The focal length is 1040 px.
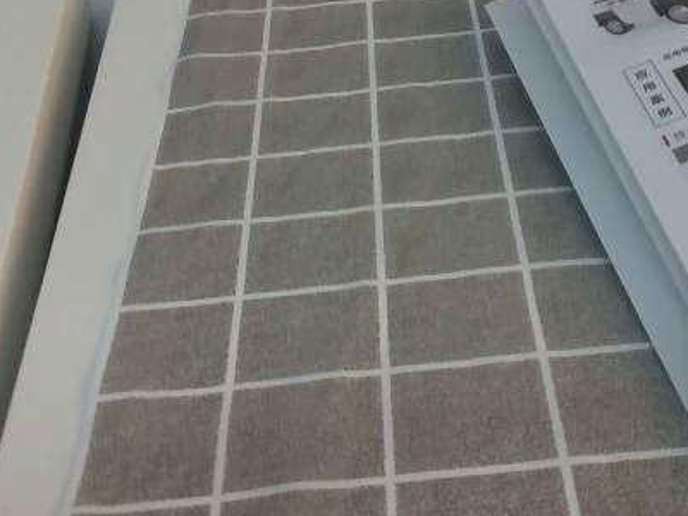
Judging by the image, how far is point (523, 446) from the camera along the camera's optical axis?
30.1 centimetres

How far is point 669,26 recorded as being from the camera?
385mm

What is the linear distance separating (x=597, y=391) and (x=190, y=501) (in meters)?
0.124

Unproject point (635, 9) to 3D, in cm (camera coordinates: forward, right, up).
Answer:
(39.9, 11.4, 9.8)

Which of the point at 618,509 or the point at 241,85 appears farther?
the point at 241,85

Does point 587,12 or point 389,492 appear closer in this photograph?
point 389,492

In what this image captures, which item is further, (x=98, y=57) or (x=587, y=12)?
(x=98, y=57)

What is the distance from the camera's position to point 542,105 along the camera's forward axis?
41.3 cm

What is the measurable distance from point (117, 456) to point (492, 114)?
207 millimetres

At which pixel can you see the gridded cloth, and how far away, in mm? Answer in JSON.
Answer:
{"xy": [356, 303], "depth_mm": 356}

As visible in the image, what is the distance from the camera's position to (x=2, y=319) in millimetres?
384

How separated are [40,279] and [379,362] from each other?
0.501 ft

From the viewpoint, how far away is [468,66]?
462 mm

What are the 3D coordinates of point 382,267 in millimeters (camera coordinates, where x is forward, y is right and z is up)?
(367, 14, -3)

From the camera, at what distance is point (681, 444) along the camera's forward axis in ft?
0.966

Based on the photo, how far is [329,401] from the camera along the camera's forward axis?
32.5 centimetres

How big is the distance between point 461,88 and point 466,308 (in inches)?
5.41

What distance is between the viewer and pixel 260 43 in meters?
0.501
